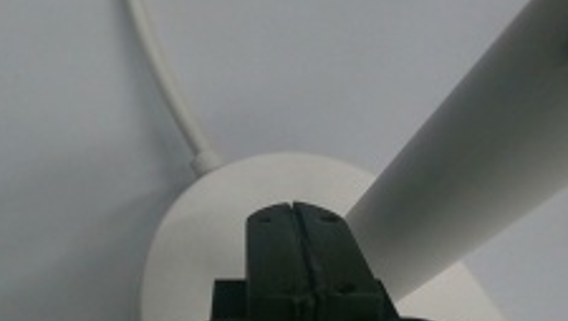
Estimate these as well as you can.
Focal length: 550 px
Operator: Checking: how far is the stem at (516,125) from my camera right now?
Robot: 7.3 centimeters
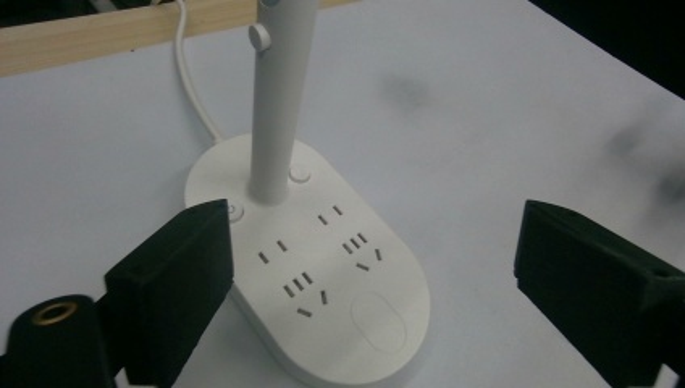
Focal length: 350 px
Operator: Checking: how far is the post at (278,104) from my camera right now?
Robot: 15.3 centimeters
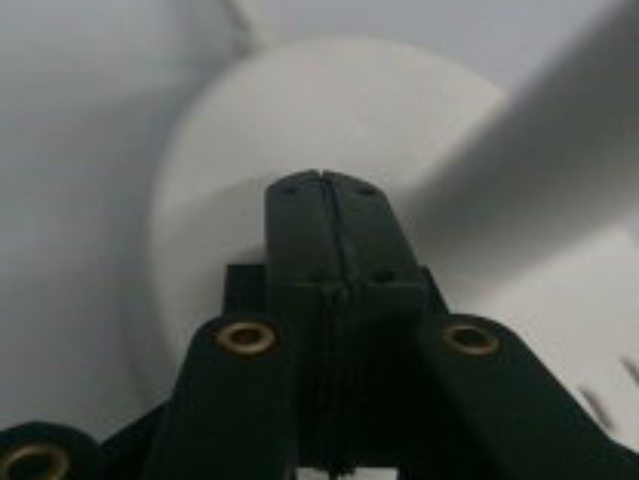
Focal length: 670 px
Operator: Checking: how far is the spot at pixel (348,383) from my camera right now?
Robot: 8.1 centimeters
